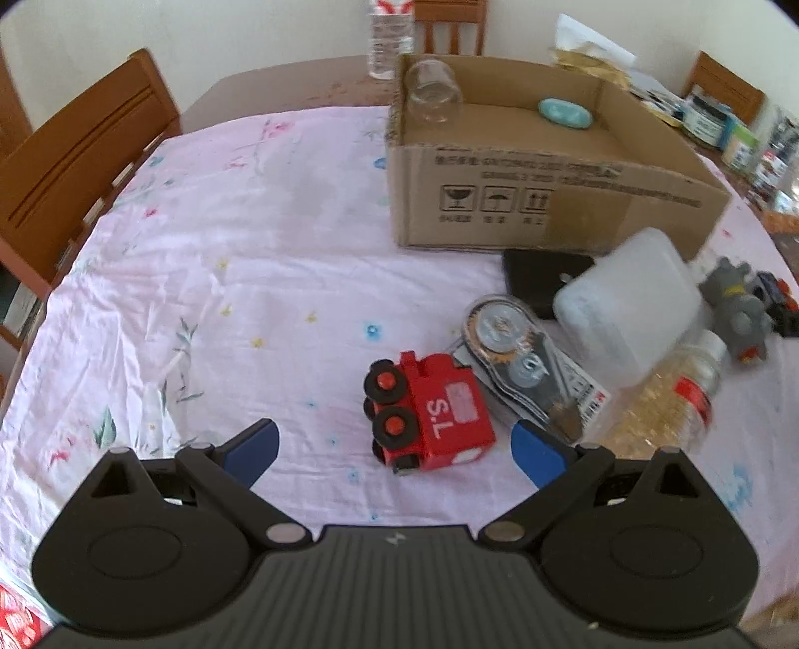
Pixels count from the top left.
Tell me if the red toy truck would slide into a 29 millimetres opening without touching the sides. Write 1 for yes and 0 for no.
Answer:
0
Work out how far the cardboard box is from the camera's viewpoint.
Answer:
The cardboard box is at a depth of 186 millimetres.
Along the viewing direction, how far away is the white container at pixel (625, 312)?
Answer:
The range from the camera to the white container at pixel (625, 312) is 155 millimetres.
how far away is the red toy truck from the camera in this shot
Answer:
The camera is separated from the red toy truck by 151 millimetres.
